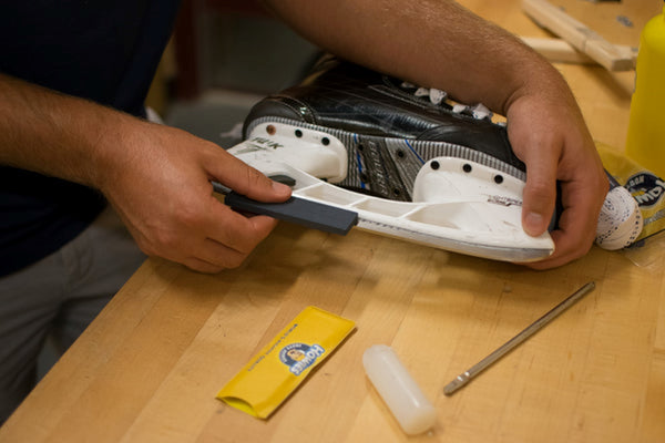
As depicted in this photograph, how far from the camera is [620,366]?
0.61 metres

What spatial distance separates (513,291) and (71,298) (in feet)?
2.14

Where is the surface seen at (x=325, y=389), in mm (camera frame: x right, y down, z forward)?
(-7, 166, 599)

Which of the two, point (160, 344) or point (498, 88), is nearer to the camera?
point (160, 344)

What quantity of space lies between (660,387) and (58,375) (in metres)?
0.60

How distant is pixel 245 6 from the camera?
2.46 meters

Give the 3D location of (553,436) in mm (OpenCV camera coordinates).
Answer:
(202, 197, 554)

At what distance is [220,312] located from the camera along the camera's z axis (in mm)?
686

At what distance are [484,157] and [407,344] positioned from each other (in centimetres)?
23

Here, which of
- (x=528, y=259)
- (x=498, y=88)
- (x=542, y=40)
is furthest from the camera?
(x=542, y=40)

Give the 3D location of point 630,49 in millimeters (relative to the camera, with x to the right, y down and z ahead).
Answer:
(558, -323, 1135)

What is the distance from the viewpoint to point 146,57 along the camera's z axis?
924mm

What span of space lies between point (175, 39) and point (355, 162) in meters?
1.88

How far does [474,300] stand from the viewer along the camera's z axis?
70 centimetres

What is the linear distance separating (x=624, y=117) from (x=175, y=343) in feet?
2.65

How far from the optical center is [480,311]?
683 mm

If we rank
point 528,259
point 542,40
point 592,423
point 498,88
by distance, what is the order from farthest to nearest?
1. point 542,40
2. point 498,88
3. point 528,259
4. point 592,423

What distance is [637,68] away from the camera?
2.83ft

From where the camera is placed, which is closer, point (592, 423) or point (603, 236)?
point (592, 423)

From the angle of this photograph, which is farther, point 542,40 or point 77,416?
point 542,40

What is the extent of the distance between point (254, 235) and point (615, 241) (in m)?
0.44

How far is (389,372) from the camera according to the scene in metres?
0.59

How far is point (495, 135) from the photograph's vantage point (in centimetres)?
71
